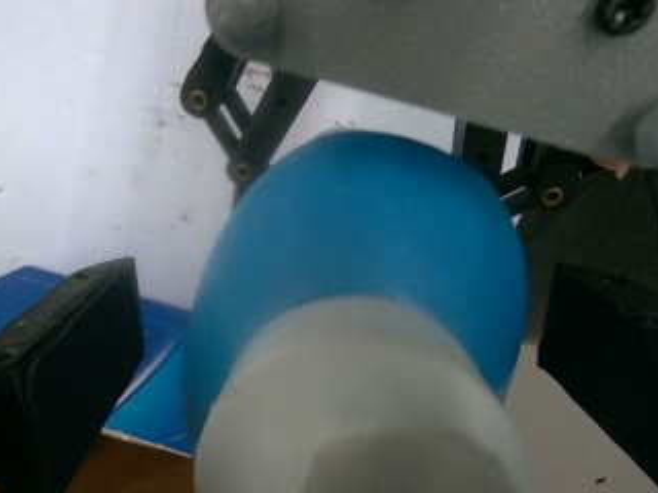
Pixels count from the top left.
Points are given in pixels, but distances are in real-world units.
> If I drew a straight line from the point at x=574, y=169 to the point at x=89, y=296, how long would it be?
107 millimetres
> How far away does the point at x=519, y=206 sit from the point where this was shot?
120 millimetres
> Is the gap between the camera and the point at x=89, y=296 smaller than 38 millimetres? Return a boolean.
false
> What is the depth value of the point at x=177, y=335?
335 millimetres
